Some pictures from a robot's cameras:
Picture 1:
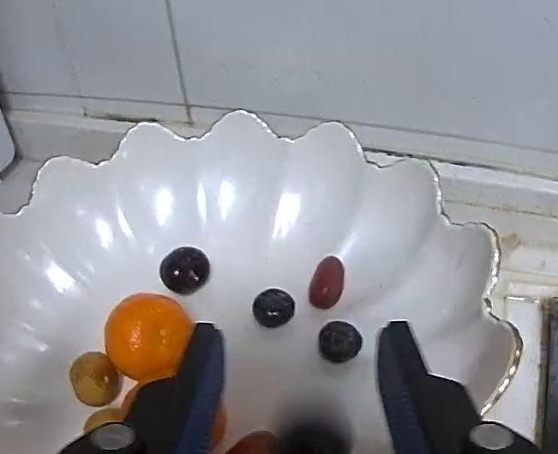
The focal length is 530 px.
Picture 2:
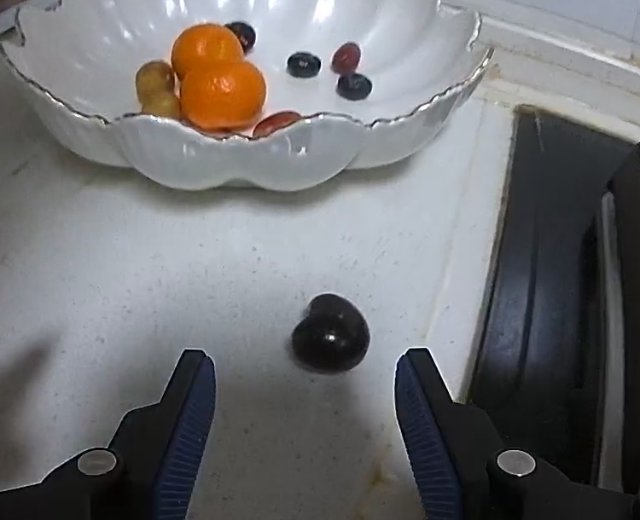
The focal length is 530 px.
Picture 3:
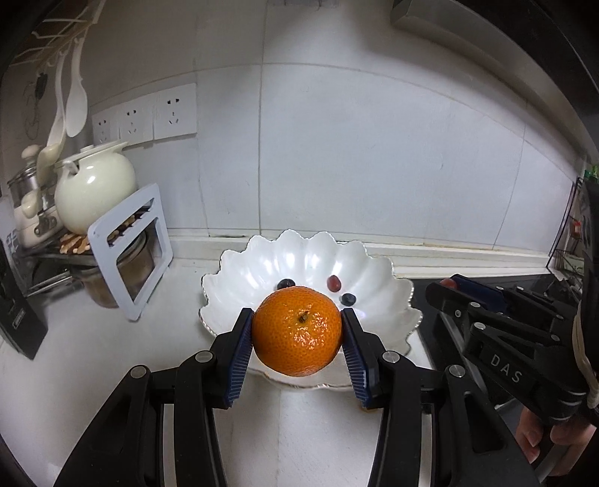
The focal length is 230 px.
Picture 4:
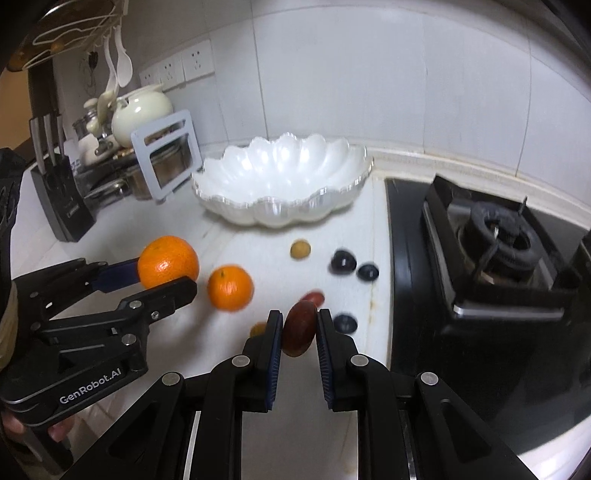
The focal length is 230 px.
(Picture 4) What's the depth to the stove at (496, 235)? The depth is 20.8 cm.
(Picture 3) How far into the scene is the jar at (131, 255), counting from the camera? 29.4 cm, roughly.
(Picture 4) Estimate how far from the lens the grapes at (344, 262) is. Looks like 23.4 cm.
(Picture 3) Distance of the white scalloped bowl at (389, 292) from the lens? Its depth is about 32.6 cm.
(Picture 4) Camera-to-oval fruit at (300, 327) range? 10.7 cm or so.
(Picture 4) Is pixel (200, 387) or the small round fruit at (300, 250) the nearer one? That's pixel (200, 387).
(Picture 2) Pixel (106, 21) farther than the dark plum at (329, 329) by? 13.8 cm behind.
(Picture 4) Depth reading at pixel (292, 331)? 10.6 cm.
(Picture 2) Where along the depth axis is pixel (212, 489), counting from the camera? I'd say 15.9 cm.
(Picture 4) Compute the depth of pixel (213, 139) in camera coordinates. Maybe 52.9 cm.
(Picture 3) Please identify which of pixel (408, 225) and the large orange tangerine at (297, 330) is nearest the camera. The large orange tangerine at (297, 330).
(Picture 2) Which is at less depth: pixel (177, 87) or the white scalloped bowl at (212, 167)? Going with the white scalloped bowl at (212, 167).
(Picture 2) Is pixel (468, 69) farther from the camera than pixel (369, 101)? No.
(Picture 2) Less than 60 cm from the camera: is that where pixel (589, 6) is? Yes.
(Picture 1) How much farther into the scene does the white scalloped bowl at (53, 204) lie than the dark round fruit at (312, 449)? That's about 7.4 cm.
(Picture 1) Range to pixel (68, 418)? It's roughly 24.2 cm from the lens.
